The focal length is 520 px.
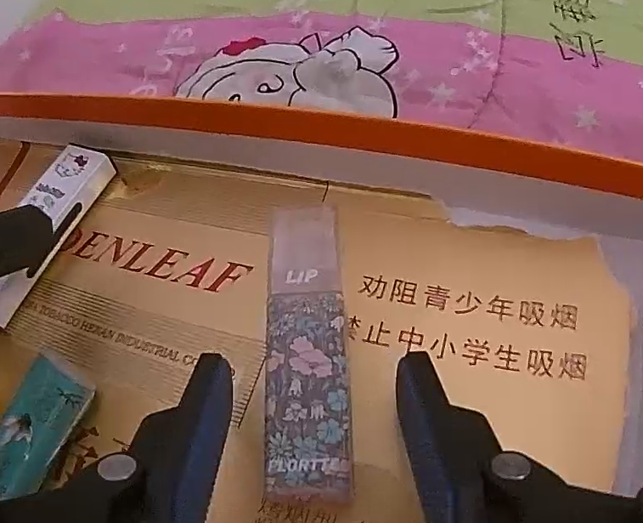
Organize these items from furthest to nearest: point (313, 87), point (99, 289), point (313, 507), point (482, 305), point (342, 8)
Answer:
point (342, 8) > point (313, 87) > point (99, 289) > point (482, 305) > point (313, 507)

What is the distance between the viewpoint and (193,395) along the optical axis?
103mm

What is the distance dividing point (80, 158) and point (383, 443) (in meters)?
0.151

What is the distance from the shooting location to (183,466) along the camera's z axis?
0.083m

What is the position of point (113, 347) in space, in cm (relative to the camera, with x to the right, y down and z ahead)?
(-6.5, 2.8, 15.4)

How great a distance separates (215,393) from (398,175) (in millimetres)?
89

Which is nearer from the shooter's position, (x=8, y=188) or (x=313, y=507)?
(x=313, y=507)

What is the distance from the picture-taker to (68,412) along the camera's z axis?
0.133 metres

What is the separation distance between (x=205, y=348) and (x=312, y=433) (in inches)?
1.96

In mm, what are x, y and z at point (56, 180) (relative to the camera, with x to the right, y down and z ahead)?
(-101, -30, 179)

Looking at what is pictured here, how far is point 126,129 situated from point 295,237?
0.087 m

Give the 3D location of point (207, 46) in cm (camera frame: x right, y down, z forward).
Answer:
(-5.4, -10.1, 22.8)

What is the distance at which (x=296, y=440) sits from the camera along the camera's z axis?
0.373 feet

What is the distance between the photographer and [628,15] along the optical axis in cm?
20.6

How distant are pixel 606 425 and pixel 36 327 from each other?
7.07 inches

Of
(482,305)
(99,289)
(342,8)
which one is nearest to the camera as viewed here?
(482,305)

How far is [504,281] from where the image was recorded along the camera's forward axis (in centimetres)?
14.6

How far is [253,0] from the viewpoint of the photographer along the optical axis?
245 millimetres

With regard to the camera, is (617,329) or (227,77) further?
(227,77)

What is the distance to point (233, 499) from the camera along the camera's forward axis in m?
0.126

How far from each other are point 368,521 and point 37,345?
0.119 metres

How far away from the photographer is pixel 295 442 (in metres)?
0.114

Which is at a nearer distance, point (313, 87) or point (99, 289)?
point (99, 289)
